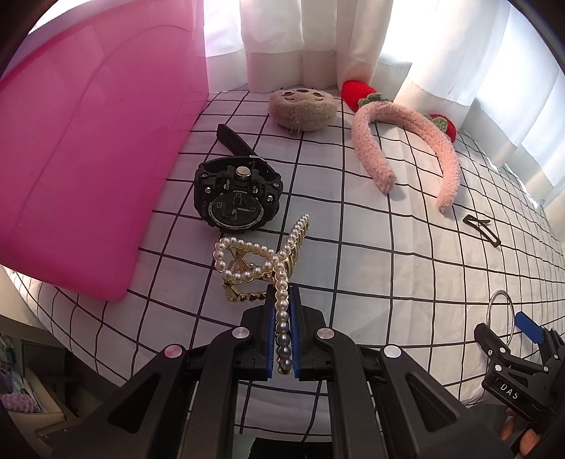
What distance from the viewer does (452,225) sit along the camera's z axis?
0.604 feet

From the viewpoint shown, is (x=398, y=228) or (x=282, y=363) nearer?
(x=282, y=363)

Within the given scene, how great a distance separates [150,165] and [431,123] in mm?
339

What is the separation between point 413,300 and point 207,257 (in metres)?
0.172

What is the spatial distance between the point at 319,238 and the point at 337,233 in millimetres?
16

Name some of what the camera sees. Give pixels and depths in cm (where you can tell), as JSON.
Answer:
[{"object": "pink box", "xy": [88, 148]}, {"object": "bangle", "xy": [499, 314]}, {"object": "black sport watch", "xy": [236, 197], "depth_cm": 14.2}]

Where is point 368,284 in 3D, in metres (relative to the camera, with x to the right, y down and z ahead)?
(0.067, 0.037, 0.157)

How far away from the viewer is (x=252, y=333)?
0.246 ft

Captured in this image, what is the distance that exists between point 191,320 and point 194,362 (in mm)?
88

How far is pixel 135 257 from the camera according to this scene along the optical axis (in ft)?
0.514

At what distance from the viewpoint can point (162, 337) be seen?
5.30 inches

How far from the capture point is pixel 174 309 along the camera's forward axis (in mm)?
145

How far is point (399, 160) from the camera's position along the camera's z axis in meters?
0.217

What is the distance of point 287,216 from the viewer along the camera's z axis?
0.182m

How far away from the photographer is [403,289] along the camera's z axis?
0.155m

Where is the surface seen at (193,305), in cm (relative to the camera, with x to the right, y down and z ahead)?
(-6.7, 5.2, 14.7)

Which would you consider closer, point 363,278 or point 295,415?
point 295,415
